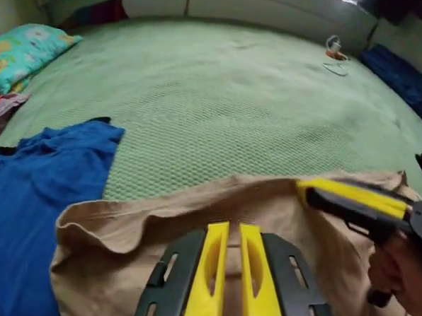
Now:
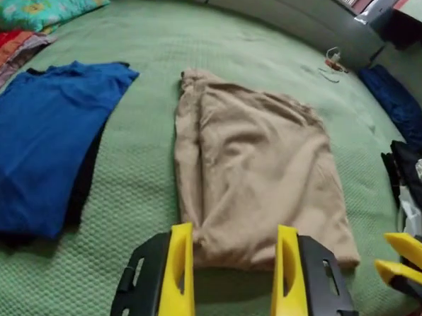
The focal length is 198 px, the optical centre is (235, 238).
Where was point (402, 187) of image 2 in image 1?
out of view
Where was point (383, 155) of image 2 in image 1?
[417, 157]
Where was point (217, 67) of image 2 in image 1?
[217, 94]
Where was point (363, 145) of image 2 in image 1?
[397, 151]
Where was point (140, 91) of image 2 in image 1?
[130, 158]
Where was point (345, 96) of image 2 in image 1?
[360, 90]
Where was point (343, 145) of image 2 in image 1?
[379, 158]
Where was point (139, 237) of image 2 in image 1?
out of view
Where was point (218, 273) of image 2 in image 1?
out of view
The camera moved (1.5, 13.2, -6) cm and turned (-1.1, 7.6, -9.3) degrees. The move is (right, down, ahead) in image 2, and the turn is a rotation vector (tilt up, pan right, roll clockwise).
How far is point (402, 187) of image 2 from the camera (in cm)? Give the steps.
Same point in image 1: out of view, so can't triangulate
Depth ≈ 47.2 cm
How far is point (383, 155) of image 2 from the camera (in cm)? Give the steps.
Same point in image 1: (417, 157)
Lens distortion: too large to triangulate
Depth ≈ 59.0 cm
